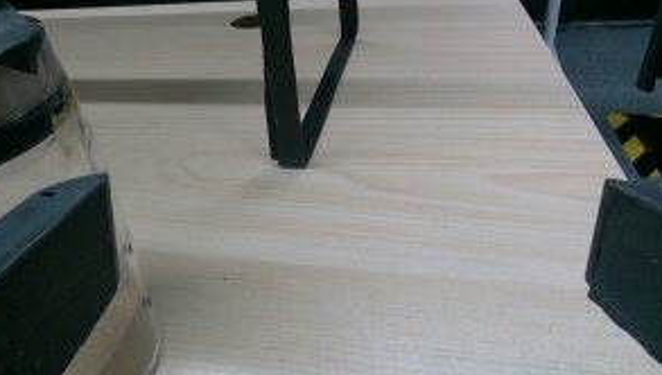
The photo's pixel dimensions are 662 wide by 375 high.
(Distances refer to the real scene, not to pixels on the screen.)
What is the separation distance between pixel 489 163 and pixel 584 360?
0.108 meters

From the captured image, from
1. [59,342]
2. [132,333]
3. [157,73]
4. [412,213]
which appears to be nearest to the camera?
[59,342]

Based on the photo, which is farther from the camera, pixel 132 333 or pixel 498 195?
pixel 498 195

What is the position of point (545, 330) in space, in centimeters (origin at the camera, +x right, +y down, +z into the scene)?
(6.7, 4.5, 16.0)

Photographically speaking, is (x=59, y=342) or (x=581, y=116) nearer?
(x=59, y=342)

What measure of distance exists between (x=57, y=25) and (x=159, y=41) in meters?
0.167

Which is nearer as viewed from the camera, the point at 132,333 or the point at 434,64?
the point at 132,333

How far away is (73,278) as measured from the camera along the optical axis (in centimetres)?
7.5

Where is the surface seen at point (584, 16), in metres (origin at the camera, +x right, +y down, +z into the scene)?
(1.069, -0.725, 2.088)

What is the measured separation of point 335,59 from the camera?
14.21 inches

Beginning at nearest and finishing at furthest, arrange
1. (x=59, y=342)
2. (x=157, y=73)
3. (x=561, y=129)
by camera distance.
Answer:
(x=59, y=342) → (x=561, y=129) → (x=157, y=73)

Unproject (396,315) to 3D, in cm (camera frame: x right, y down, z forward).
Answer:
(2.2, 4.2, 16.8)

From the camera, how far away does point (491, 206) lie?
212 mm

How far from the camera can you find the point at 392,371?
0.151 metres

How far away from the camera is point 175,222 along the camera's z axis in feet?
0.709

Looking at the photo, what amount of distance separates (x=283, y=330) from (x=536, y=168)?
0.142 m

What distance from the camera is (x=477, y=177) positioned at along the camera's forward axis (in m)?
0.230

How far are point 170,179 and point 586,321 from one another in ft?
0.617

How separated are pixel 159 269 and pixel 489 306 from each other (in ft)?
0.402

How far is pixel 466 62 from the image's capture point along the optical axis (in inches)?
13.64

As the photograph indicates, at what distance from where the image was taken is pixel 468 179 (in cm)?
23.0

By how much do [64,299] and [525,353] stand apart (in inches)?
5.19

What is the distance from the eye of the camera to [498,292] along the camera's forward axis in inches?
6.85
